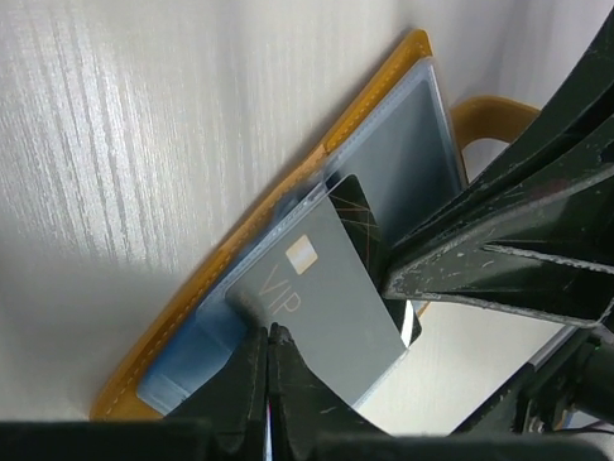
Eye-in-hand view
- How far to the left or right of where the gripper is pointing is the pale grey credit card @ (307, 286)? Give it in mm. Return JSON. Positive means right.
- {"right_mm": 12}
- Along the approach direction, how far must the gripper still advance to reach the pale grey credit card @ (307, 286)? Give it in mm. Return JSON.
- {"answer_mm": 15}
